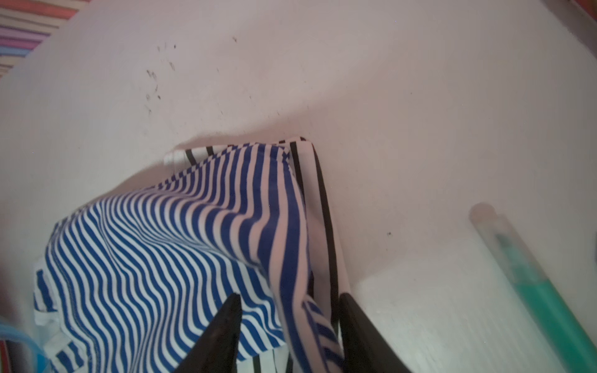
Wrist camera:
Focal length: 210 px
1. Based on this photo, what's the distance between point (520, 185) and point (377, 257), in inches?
About 3.9 in
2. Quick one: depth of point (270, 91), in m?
About 0.189 m
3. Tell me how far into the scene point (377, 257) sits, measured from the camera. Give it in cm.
About 14.8 cm
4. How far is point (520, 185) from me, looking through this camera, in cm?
About 13.5 cm
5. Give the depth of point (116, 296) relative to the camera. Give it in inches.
About 6.8 in
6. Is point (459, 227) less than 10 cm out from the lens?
No
